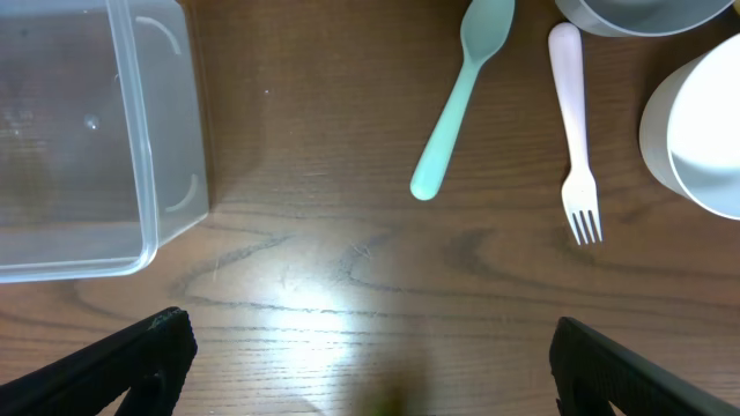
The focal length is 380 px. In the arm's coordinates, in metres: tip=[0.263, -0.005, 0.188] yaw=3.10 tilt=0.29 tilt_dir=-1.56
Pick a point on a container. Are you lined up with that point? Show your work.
Container: pixel (104, 186)
Going straight down, the gripper lands at: (371, 216)
Offset right in the picture ≈ -0.213 m
Offset up in the picture ≈ 0.021 m
Picture right, in the arm's axes = (cos(yaw), sin(yaw)) = (cos(3.10), sin(3.10)) = (-0.999, 0.042)
Picture up, in the arm's axes = (-sin(yaw), cos(yaw)) = (-0.042, -0.999)
Move = offset right × picture right + offset up × picture up = -0.213 × (-0.999, 0.042) + 0.021 × (-0.042, -0.999) = (0.212, -0.030) m
Goal = tip + move = (0.263, -0.005) + (0.212, -0.030) = (0.475, -0.035) m
Length of the move = √(0.212² + (-0.030)²) = 0.214 m
Lined up (within 0.02 m)? 0.214 ≥ 0.02, so no
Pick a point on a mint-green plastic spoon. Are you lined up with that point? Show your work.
Mint-green plastic spoon: pixel (479, 32)
Going straight down, the gripper lands at: (371, 216)
Offset right in the picture ≈ 0.075 m
Offset up in the picture ≈ 0.133 m
Picture right, in the arm's axes = (cos(yaw), sin(yaw)) = (cos(3.10), sin(3.10)) = (-0.999, 0.042)
Picture up, in the arm's axes = (-sin(yaw), cos(yaw)) = (-0.042, -0.999)
Move = offset right × picture right + offset up × picture up = 0.075 × (-0.999, 0.042) + 0.133 × (-0.042, -0.999) = (-0.081, -0.130) m
Goal = tip + move = (0.263, -0.005) + (-0.081, -0.130) = (0.182, -0.135) m
Length of the move = √((-0.081)² + (-0.130)²) = 0.153 m
Lined up (within 0.02 m)? 0.153 ≥ 0.02, so no
